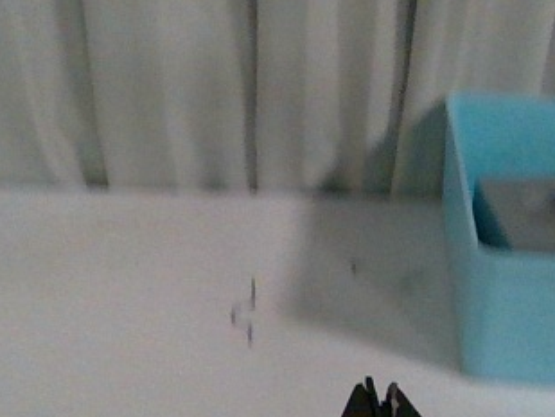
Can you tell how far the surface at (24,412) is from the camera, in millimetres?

I'd estimate 442 mm.

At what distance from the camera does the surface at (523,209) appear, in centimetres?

I'd say 48 cm.

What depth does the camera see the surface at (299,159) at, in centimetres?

Its depth is about 63 cm.

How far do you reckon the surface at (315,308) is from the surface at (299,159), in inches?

Looks like 6 in.

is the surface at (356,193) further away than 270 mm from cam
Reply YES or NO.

YES.

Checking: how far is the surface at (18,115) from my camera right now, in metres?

Around 0.62 m.

